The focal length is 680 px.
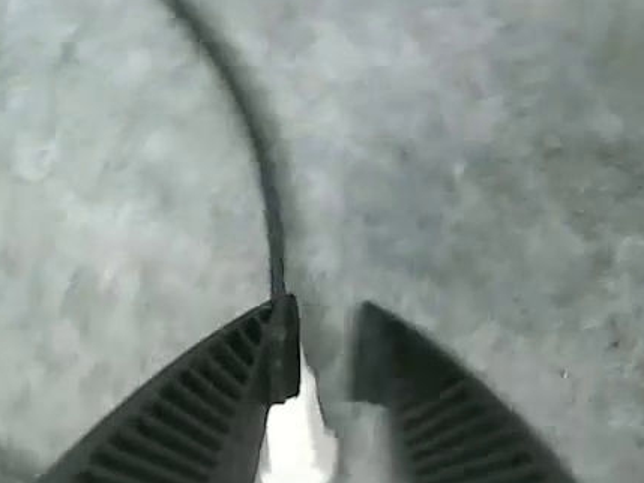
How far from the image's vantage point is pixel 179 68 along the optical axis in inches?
5.91

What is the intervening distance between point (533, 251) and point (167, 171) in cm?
8.6

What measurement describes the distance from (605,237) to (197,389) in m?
0.102

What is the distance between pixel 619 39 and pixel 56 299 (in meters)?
0.140

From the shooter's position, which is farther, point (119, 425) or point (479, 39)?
point (479, 39)

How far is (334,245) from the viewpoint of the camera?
0.156 metres

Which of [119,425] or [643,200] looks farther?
[643,200]

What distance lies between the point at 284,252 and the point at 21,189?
0.059 metres

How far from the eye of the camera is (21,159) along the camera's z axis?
15.3 centimetres

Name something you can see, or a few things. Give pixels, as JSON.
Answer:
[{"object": "white plug", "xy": [297, 449]}]

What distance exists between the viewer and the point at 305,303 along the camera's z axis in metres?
0.158

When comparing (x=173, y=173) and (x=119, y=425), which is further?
(x=173, y=173)

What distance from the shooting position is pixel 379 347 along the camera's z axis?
0.389 ft

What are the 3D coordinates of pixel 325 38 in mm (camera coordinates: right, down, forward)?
(1, -45, 149)

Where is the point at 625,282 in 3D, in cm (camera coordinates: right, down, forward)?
(7.2, 1.0, 15.7)

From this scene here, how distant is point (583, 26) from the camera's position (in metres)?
0.149

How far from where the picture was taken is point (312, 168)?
15.3cm

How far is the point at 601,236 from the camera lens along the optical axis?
156mm
